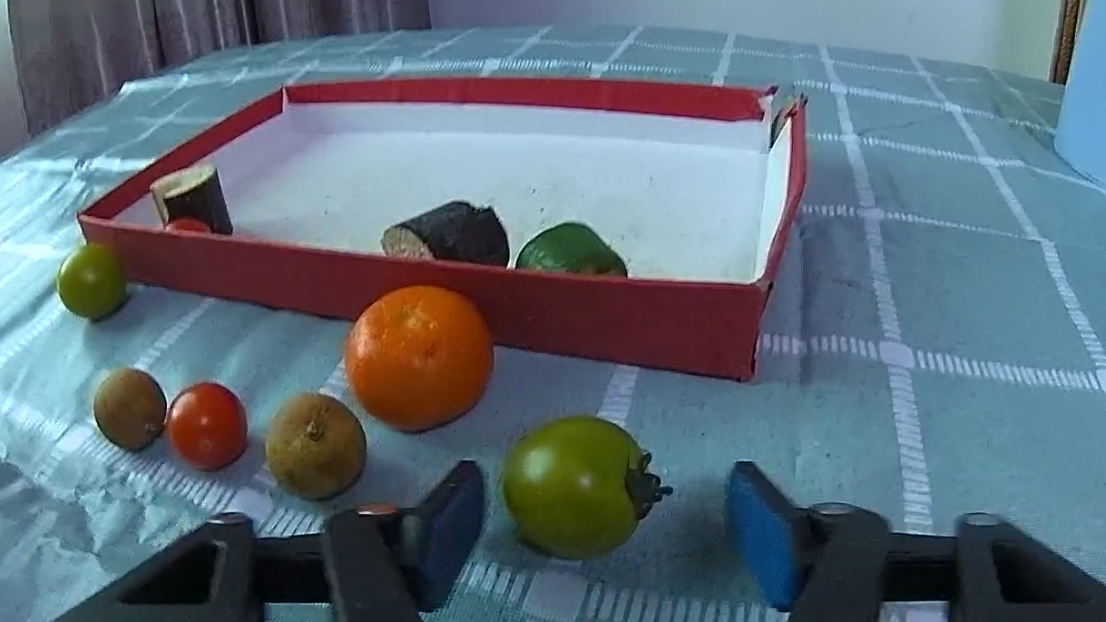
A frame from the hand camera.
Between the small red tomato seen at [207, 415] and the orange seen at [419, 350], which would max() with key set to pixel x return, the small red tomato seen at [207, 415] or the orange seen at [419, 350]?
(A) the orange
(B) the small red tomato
A

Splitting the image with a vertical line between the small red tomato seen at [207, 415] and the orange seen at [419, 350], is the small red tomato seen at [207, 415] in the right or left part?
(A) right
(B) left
B

